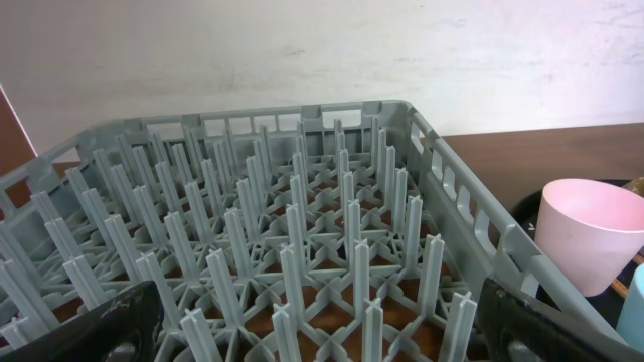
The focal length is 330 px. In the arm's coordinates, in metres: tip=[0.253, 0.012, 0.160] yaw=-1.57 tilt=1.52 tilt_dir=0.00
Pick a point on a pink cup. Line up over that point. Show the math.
Pink cup: at (589, 237)
Spot straight below the gripper: below the picture
Gap right in the picture: about 0.198 m
Gap up in the picture: about 0.128 m
Picture right, in the arm's axes = (cos(yaw), sin(yaw)) = (cos(-1.57), sin(-1.57)) = (0.001, -1.000)
Picture up, in the arm's axes = (-sin(yaw), cos(yaw)) = (1.000, 0.001)
Move = gap right * picture right + gap up * picture up = 0.198 * (0.001, -1.000) + 0.128 * (1.000, 0.001) = (0.128, -0.198) m
New position = tip + move = (0.253, 0.012) + (0.128, -0.198) = (0.381, -0.186) m
Length of the move = sqrt(0.128^2 + (-0.198)^2) = 0.236 m
Lined up before the move (within 0.02 m)? 0.236 >= 0.02, so no
